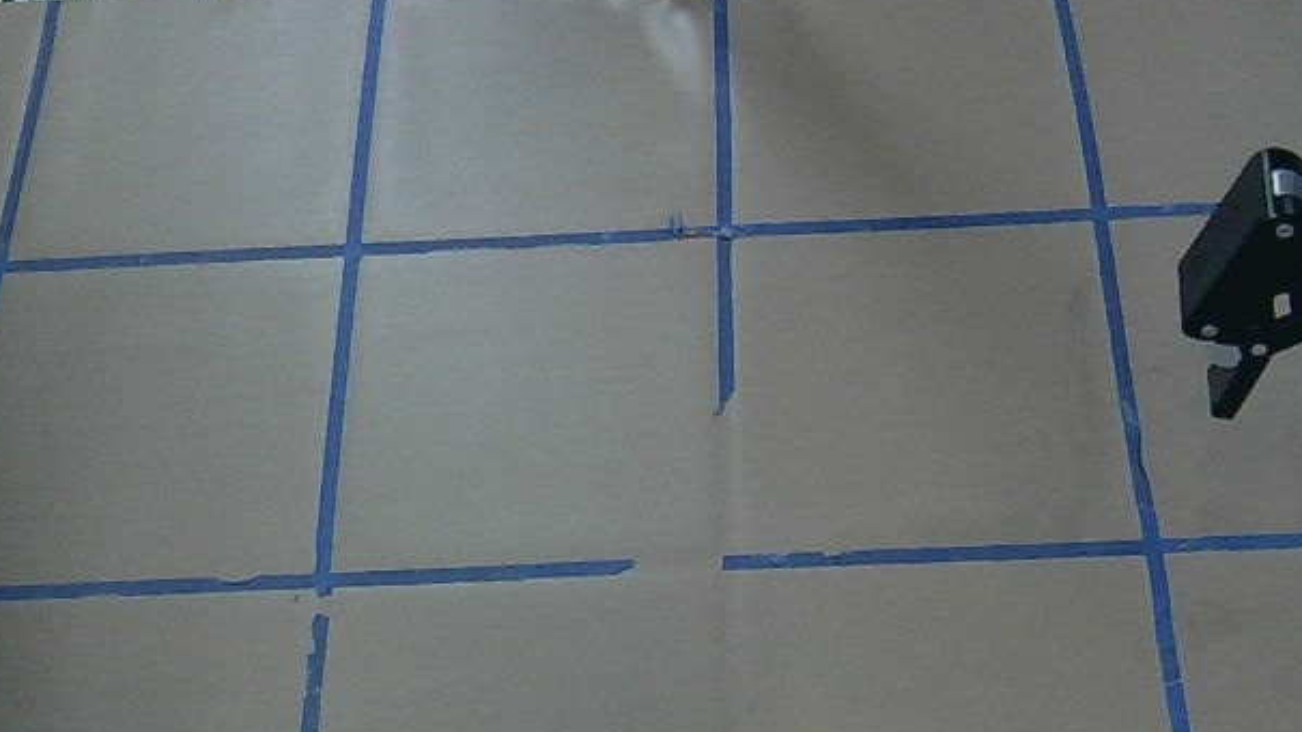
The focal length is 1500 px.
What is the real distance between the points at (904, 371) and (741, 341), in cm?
10.4
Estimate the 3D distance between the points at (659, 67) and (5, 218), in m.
0.457
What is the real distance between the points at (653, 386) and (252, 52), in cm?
40.6
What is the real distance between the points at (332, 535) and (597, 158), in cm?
31.7
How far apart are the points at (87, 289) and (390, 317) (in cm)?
20.7
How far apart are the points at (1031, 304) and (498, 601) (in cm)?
38.1
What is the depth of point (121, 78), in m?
1.069
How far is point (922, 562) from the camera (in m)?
0.874
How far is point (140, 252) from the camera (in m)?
0.999
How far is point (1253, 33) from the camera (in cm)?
102.9
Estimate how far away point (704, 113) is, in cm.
103.0
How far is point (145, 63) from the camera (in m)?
1.076
